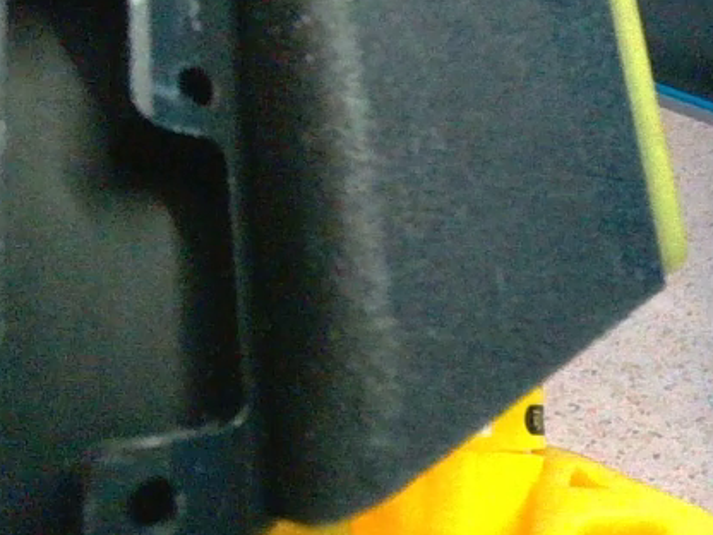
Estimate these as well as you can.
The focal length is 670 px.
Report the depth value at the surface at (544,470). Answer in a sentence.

The scene depth at the surface at (544,470) is 8.1 cm.

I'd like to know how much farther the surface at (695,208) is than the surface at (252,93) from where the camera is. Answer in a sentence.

The difference in camera distance, the surface at (695,208) minus the surface at (252,93), is 38.6 cm.

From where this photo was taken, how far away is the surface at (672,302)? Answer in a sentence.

The camera sees the surface at (672,302) at a depth of 39.0 cm.

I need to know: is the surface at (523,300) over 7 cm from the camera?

no

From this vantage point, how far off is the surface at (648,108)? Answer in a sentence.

The surface at (648,108) lies at roughly 5.8 cm from the camera.

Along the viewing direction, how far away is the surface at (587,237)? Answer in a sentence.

The camera is separated from the surface at (587,237) by 5.0 cm.

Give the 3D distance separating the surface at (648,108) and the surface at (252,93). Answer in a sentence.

In the real scene, the surface at (648,108) and the surface at (252,93) are separated by 3.6 cm, point to point.

